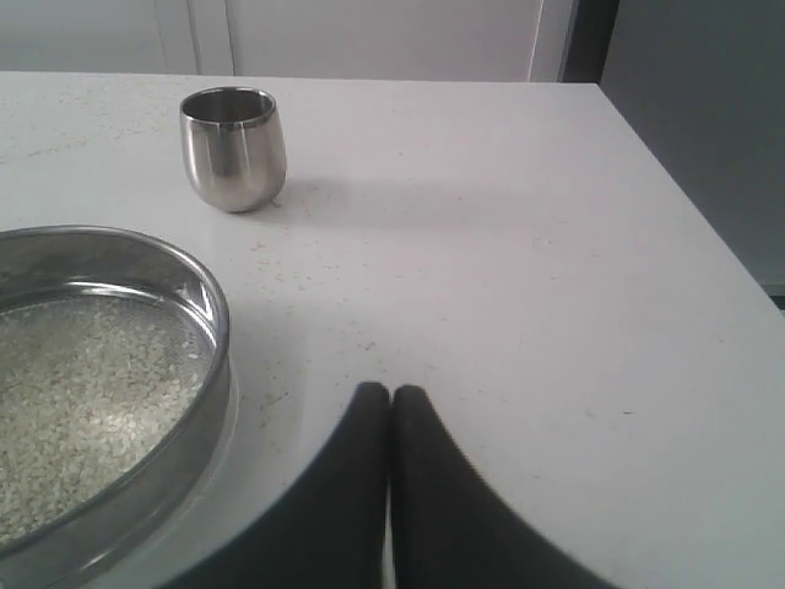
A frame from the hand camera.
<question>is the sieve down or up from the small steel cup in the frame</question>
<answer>down</answer>
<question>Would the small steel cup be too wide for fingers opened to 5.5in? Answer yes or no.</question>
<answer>No.</answer>
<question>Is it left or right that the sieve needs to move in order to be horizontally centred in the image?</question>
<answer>right</answer>
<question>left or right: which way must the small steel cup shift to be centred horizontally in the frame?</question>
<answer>right</answer>
